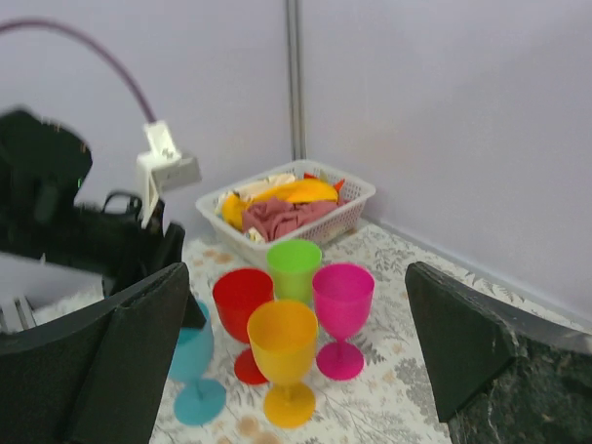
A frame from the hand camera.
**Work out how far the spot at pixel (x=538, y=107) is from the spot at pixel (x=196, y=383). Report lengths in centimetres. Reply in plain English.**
The straight-line distance between the spot at pixel (x=538, y=107) and the spot at pixel (x=196, y=383) is 67 centimetres.

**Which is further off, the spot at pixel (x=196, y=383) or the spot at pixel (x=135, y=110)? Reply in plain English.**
Between the spot at pixel (x=196, y=383) and the spot at pixel (x=135, y=110), the more distant from the lens is the spot at pixel (x=135, y=110).

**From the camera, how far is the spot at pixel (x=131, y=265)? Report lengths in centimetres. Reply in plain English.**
By my estimate, the spot at pixel (x=131, y=265) is 35 centimetres from the camera.

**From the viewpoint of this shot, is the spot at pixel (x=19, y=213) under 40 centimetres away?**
yes

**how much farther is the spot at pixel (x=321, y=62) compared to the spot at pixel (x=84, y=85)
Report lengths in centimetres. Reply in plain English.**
The range offset of the spot at pixel (x=321, y=62) beyond the spot at pixel (x=84, y=85) is 22 centimetres.

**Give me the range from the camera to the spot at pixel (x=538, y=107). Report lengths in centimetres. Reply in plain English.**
From the lens, the spot at pixel (x=538, y=107) is about 60 centimetres away.

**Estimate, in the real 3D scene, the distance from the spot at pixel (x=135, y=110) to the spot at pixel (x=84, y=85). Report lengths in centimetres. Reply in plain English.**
Going straight from the spot at pixel (x=135, y=110) to the spot at pixel (x=84, y=85) covers 10 centimetres.

